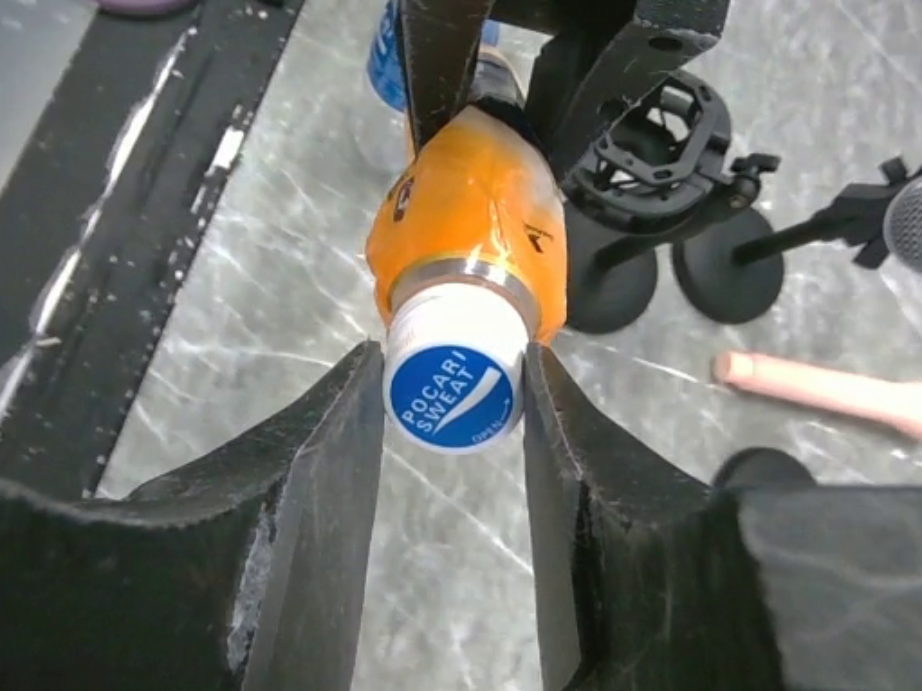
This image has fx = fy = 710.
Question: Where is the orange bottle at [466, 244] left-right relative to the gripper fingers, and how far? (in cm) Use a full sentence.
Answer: Compared with the fingertips, the orange bottle at [466, 244] sits off to the side by 0.3 cm right.

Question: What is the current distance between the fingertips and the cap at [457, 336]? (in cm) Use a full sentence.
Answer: The gap between the jaw tips and the cap at [457, 336] is about 1.2 cm.

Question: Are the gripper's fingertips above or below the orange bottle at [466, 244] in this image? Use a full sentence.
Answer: In the image, the gripper's fingertips are below the orange bottle at [466, 244].

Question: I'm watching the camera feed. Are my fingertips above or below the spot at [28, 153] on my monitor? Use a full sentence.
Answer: The fingertips appear below the spot at [28, 153] in the shot.

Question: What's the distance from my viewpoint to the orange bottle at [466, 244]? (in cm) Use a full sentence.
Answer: The orange bottle at [466, 244] appears at a camera distance of 16.2 cm.

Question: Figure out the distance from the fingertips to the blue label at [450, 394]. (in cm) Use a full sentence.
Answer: Measured at the fingertips, my distance to the blue label at [450, 394] is 0.7 cm.

